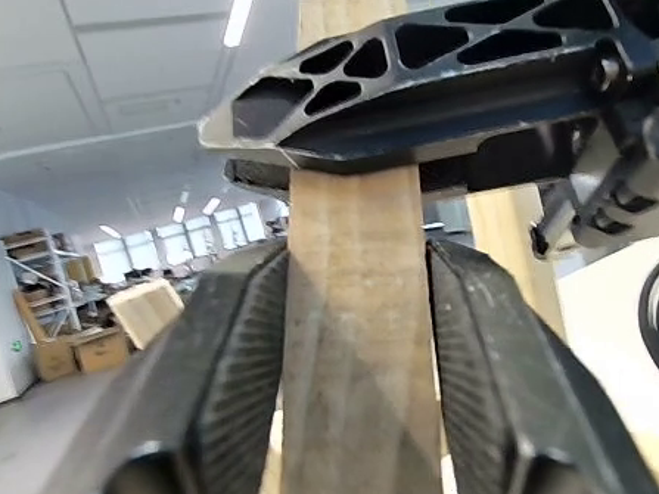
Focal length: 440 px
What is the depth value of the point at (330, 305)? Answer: 8.9 centimetres.
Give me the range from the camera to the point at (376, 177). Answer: 9.3 centimetres.
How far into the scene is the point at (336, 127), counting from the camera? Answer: 9.3 centimetres.
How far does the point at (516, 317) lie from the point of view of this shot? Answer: 6.4 centimetres.
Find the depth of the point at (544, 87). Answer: 8.5 centimetres.
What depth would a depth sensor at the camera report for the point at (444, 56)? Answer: 8.5 centimetres.
